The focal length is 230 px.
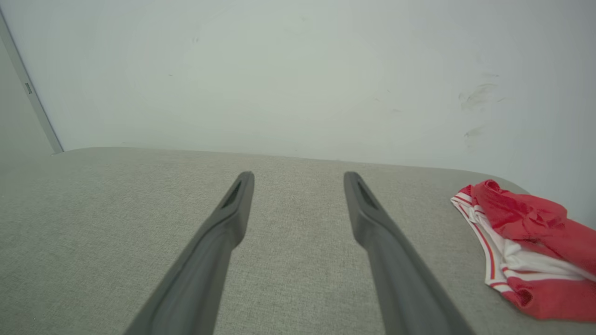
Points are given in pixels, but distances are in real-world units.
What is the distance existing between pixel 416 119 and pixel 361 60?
8.42 inches

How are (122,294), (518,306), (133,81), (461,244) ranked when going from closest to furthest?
(518,306), (122,294), (461,244), (133,81)

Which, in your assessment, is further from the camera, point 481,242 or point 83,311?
point 481,242

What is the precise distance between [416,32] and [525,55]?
0.25m

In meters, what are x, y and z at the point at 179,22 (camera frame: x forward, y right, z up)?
(0.614, -0.321, 0.390)

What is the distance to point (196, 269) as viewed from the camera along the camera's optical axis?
2.47 inches

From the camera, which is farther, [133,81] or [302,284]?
[133,81]

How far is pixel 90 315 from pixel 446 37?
75.4 cm

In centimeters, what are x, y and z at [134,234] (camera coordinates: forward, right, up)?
(28.4, -20.5, -8.9)

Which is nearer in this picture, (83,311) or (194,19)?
(83,311)

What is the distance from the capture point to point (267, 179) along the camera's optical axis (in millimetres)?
404

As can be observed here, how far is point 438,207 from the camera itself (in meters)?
0.33

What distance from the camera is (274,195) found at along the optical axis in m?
0.36

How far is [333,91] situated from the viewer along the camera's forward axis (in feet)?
2.02

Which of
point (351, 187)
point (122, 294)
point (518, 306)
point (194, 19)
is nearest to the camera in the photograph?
point (351, 187)

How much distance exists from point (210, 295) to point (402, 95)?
637 millimetres

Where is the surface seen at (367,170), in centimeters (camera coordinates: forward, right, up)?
(44.1, 13.6, -1.2)

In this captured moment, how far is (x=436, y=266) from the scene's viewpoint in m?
0.24

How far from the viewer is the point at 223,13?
0.58 m

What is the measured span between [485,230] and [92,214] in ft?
1.73

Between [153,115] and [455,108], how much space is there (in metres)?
0.90

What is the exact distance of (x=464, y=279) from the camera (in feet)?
0.74

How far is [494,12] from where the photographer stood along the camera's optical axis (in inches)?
18.70
